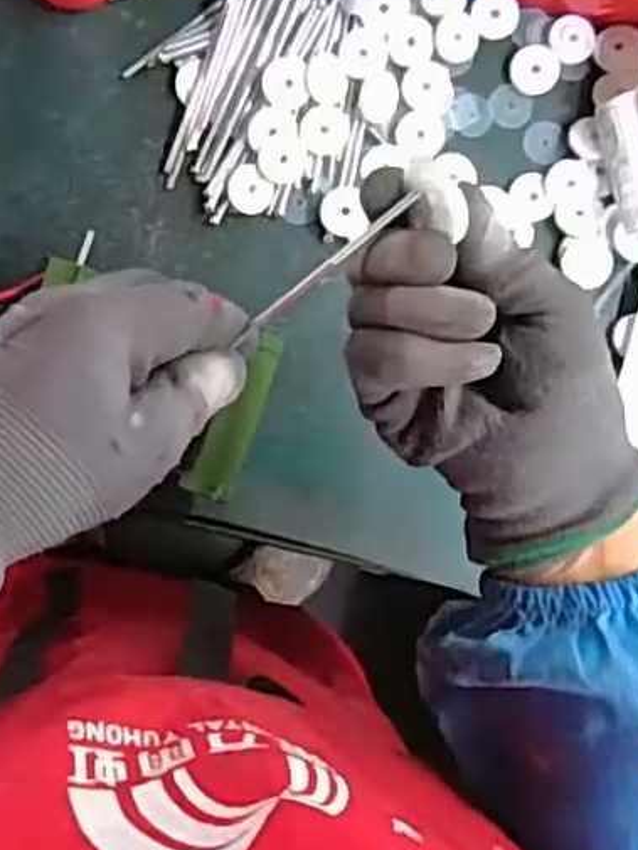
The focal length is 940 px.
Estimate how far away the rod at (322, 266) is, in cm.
33.7
